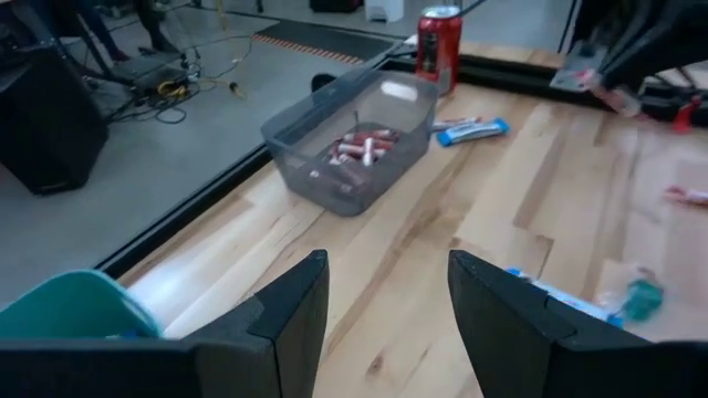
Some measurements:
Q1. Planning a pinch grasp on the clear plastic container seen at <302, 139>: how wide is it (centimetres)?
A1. 21.5

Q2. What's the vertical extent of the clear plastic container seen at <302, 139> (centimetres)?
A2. 7.6

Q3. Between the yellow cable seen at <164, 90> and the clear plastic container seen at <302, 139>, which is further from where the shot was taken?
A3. yellow cable

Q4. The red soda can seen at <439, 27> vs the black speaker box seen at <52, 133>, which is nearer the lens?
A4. red soda can

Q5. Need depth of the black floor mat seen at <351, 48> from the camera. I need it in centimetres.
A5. 308.5

